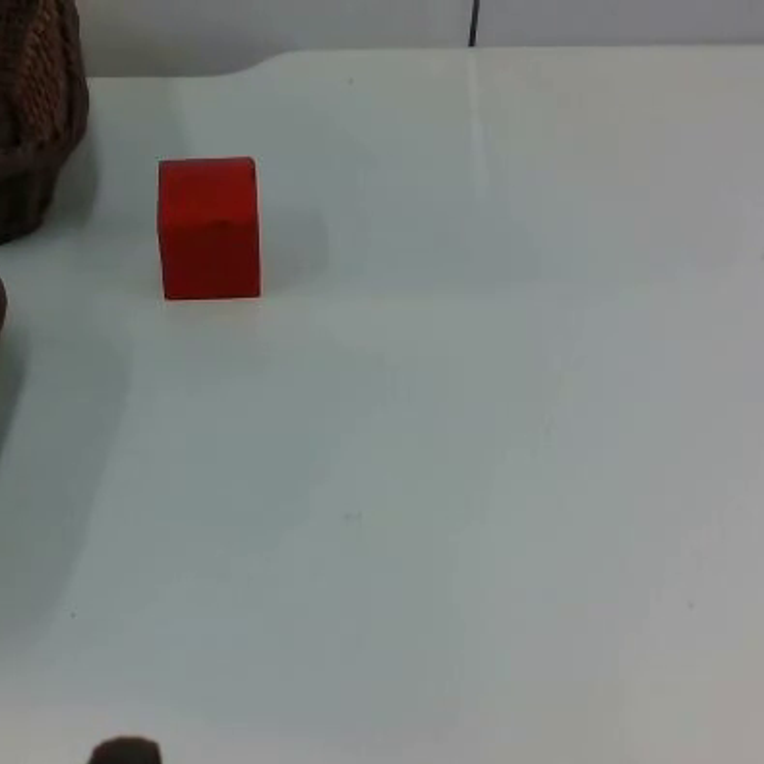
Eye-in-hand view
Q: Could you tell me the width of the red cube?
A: The red cube is roughly 4.8 cm across.
